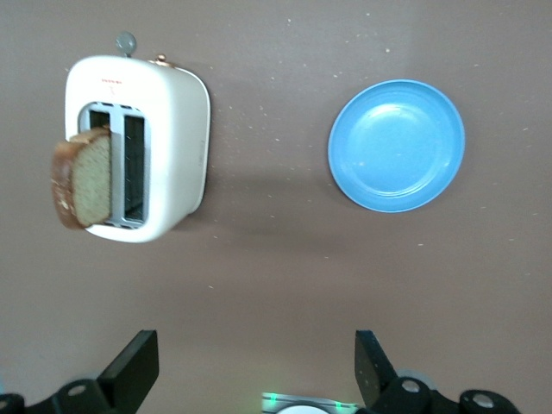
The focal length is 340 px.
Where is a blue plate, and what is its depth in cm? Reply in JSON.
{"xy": [395, 147], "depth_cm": 51.6}
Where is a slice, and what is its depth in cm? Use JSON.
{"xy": [81, 163], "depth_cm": 34.4}
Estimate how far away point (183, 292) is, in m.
0.630
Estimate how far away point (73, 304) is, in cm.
65.6
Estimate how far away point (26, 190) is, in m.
0.589
